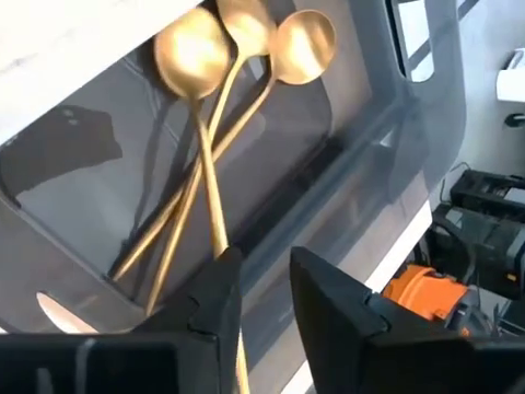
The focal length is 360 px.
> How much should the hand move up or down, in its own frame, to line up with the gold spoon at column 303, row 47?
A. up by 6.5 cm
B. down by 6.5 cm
A
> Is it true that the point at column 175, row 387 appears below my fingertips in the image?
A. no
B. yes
B
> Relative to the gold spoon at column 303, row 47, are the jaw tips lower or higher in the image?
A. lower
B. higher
A
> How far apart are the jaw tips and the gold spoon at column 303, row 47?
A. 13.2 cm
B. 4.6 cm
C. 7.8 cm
A
